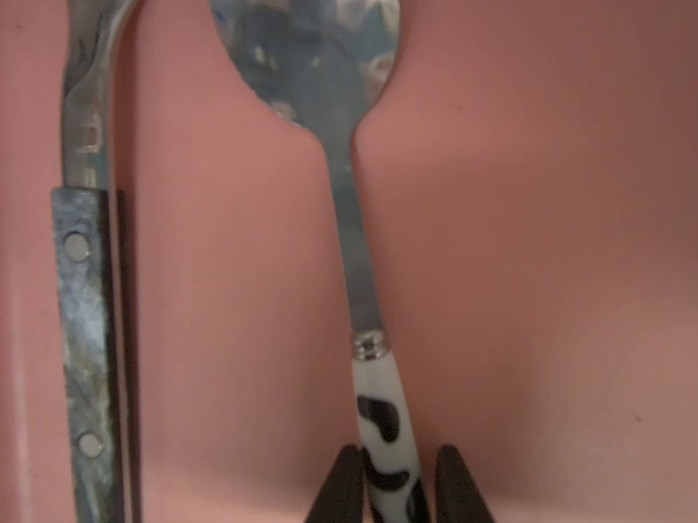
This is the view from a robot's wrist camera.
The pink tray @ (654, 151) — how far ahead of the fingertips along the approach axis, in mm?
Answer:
roughly 21 millimetres
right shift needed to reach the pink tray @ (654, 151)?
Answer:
yes
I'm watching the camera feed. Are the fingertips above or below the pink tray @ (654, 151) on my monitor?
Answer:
below
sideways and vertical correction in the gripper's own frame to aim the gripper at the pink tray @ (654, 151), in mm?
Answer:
55 millimetres right, 67 millimetres up
